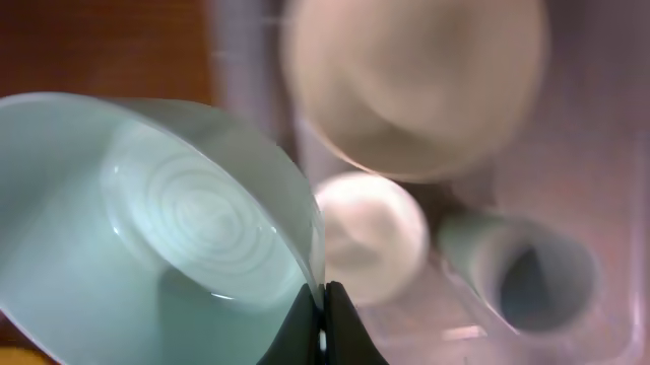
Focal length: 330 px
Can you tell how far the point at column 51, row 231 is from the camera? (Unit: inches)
4.8 inches
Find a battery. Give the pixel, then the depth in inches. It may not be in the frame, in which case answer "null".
null
